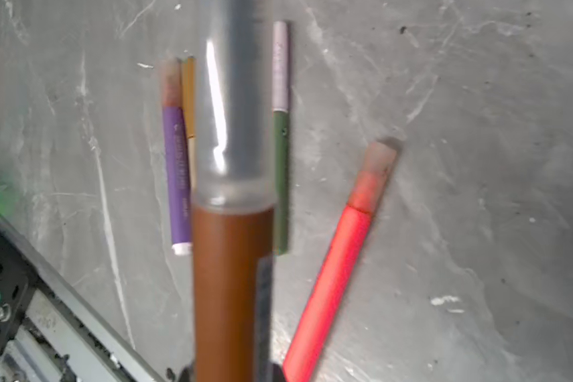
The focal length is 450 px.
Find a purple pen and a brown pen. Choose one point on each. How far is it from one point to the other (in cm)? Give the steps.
Purple pen: pixel (173, 117), depth ≈ 32.2 cm
Brown pen: pixel (236, 340), depth ≈ 6.2 cm
Gap in the image plane ≈ 5.2 cm
Depth gap = 32.2 - 6.2 = 26.0 cm
Total distance = √(gap in the image plane² + depth gap²) = √(5.2² + 26.0²) = 26.5 cm
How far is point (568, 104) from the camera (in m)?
0.209
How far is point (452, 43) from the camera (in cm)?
24.3
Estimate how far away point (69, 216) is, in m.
0.374
